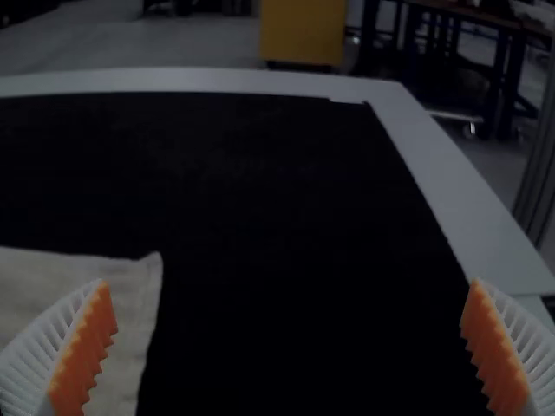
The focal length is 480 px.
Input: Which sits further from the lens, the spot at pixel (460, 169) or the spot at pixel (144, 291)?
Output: Between the spot at pixel (144, 291) and the spot at pixel (460, 169), the one lying at greater depth is the spot at pixel (460, 169).
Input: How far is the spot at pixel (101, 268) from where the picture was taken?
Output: The distance from the camera to the spot at pixel (101, 268) is 15.8 inches.
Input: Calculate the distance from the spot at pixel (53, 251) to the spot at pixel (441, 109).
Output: A string stretched from the spot at pixel (53, 251) to the spot at pixel (441, 109) would measure 105.6 inches.
